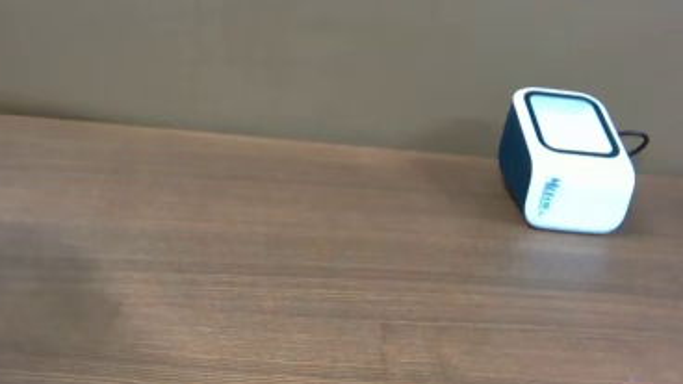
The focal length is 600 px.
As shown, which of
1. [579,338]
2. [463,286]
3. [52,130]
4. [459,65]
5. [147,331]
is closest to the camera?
[147,331]

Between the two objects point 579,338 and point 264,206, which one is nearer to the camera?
point 579,338

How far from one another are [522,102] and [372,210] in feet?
0.561

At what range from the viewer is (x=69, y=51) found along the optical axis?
0.580 meters

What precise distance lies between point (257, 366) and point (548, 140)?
12.76 inches

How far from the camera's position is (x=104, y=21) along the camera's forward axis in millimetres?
570

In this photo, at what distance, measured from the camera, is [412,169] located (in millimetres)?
599

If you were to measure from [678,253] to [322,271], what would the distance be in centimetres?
31.3

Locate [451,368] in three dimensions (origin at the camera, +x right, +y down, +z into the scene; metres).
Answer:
(0.065, 0.105, 0.359)

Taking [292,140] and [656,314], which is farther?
[292,140]

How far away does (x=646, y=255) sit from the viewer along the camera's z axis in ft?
1.686

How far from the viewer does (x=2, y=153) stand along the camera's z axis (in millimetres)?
516

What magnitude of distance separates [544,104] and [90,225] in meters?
0.401

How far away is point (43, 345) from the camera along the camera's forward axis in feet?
1.067

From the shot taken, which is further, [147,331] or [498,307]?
[498,307]

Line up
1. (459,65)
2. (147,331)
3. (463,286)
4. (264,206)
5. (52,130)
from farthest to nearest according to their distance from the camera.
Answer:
(459,65) > (52,130) > (264,206) > (463,286) > (147,331)

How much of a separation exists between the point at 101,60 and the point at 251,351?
378 millimetres

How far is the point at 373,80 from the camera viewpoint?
0.622 m

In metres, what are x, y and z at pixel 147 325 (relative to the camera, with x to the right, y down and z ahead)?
(-0.117, 0.080, 0.352)

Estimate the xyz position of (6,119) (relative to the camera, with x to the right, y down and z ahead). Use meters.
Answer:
(-0.331, -0.072, 0.573)

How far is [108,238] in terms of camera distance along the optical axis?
0.425 metres

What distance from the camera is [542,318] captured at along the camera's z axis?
1.368 feet

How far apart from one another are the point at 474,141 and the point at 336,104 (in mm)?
155
